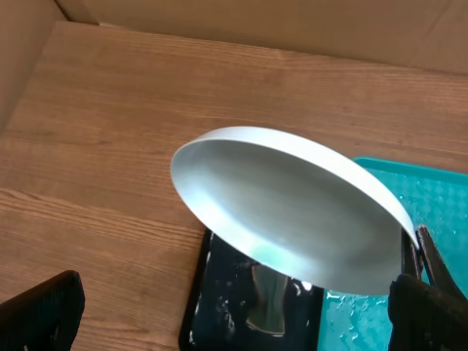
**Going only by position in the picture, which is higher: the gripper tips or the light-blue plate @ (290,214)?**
the light-blue plate @ (290,214)

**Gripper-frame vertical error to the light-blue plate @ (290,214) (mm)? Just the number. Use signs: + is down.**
71

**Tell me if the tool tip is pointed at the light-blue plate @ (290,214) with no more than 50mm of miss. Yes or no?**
no

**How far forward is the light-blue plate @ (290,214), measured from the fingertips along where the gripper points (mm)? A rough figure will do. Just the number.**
150

